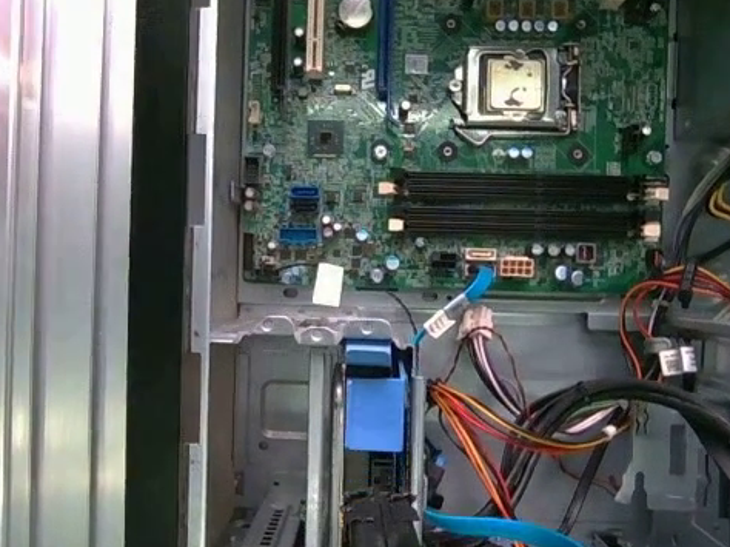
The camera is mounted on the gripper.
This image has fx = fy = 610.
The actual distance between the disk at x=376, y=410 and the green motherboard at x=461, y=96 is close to 21 centimeters.
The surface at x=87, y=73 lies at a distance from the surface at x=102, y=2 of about 5 centimeters.
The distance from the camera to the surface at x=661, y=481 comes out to 31 centimeters.
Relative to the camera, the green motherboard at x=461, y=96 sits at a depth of 36 centimeters.
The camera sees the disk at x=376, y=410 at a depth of 22 centimeters.
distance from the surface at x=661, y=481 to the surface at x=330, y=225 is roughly 22 centimeters
